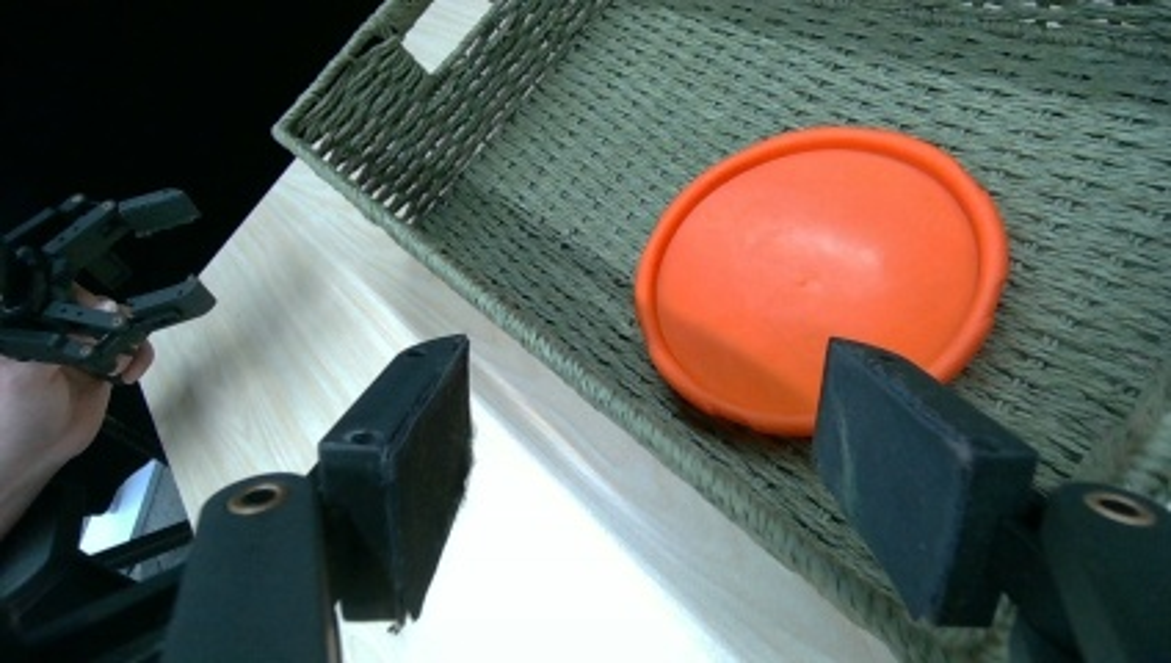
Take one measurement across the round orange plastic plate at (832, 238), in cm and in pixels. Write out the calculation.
Real size ≈ 14.5 cm
Opposite edges: (648, 342), (992, 207)
Apparent size = √((992 − 648)² + (342 − 207)²) = 370 px
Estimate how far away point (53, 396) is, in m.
0.39
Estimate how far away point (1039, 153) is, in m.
0.25
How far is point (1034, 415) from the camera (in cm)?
21.4
